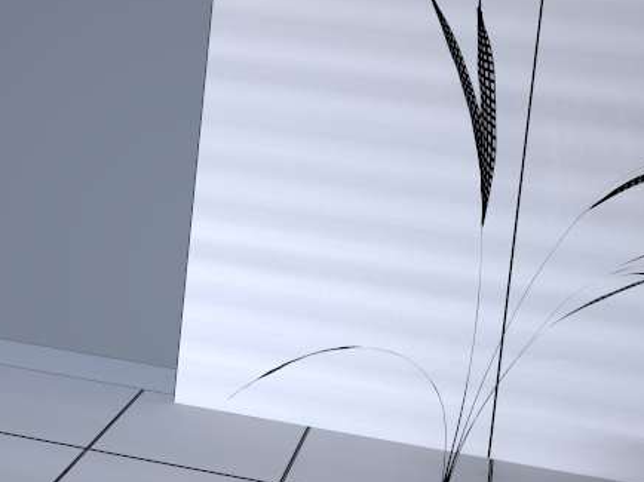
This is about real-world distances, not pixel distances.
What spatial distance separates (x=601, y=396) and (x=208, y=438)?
49.6 inches

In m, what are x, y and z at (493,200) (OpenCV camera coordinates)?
(0.55, -0.13, 4.27)

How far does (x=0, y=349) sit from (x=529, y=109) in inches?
84.8

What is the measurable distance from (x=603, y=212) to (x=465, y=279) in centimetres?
49

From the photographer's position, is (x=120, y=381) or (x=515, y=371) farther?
(x=120, y=381)

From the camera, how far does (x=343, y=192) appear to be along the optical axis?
4348 millimetres

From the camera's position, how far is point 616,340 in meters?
4.30

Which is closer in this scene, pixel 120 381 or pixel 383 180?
pixel 383 180

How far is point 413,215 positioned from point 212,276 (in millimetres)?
711

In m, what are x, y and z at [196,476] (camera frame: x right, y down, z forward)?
(-0.38, 0.69, 3.99)

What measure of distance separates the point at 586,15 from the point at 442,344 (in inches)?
45.7

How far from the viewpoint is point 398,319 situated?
440 centimetres

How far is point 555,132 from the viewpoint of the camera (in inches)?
165

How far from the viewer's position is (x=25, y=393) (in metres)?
4.48

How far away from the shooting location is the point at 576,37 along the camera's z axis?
414 cm

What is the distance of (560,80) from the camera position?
164 inches

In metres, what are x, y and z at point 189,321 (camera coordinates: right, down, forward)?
(-0.45, 0.27, 4.52)

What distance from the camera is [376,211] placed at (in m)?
4.34

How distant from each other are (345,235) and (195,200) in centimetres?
52

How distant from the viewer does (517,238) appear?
4.29m
